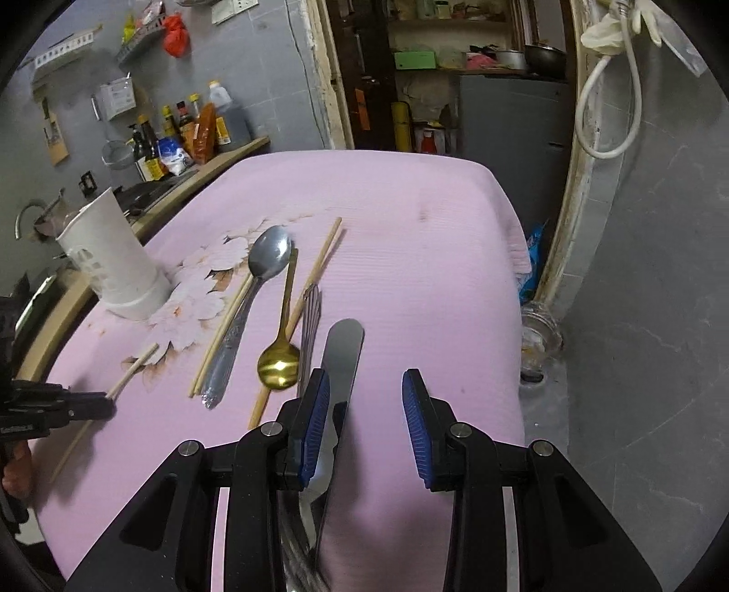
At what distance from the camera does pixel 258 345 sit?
0.18m

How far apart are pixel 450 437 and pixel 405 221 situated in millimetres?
208

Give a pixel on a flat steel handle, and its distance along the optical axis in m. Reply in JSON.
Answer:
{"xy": [342, 351], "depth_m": 0.160}

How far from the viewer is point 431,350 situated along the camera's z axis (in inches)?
6.00

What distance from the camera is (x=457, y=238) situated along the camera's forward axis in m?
0.22

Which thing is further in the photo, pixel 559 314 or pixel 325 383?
pixel 559 314

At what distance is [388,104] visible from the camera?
129.5 cm

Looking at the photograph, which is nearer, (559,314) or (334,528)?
(334,528)

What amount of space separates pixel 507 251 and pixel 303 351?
0.20 meters

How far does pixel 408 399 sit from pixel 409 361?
0.04m

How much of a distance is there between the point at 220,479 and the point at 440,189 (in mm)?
315

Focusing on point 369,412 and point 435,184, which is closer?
point 369,412

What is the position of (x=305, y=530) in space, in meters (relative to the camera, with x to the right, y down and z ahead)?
(-0.026, 0.104, 0.095)

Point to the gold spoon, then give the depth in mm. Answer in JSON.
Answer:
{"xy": [279, 364], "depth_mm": 154}

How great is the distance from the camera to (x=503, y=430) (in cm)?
11.8

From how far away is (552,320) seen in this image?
818 millimetres

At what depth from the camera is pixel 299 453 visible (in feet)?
0.23

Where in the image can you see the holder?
(114, 255)

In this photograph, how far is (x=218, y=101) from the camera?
593 mm

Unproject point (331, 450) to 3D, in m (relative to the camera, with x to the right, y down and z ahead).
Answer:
(-0.015, 0.072, 0.123)
